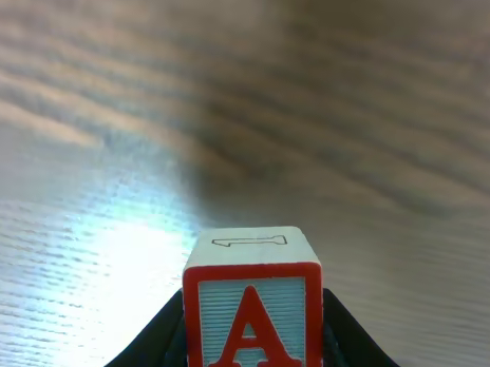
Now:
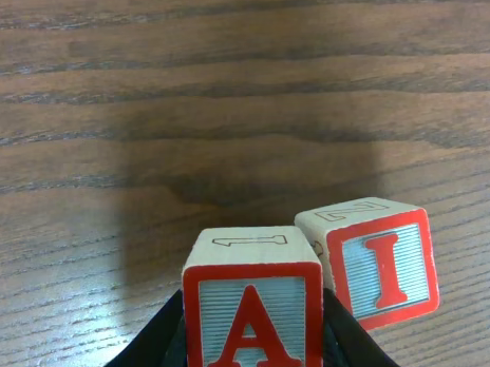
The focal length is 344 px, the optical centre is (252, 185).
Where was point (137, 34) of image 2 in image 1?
out of view
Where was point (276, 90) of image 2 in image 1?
out of view
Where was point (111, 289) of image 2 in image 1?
out of view
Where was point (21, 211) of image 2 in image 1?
out of view
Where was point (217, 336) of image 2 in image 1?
moved
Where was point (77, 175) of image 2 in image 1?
out of view
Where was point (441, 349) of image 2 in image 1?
out of view
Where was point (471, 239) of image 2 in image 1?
out of view
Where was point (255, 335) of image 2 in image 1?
moved
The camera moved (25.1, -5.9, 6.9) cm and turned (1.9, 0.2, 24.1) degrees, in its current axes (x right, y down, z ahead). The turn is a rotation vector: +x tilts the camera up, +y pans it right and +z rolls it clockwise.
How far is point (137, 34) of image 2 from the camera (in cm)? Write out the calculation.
Same point in image 1: out of view, so can't triangulate
Depth ≈ 10.8 cm
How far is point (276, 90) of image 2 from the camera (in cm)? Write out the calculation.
Same point in image 1: out of view, so can't triangulate
Depth ≈ 11.5 cm
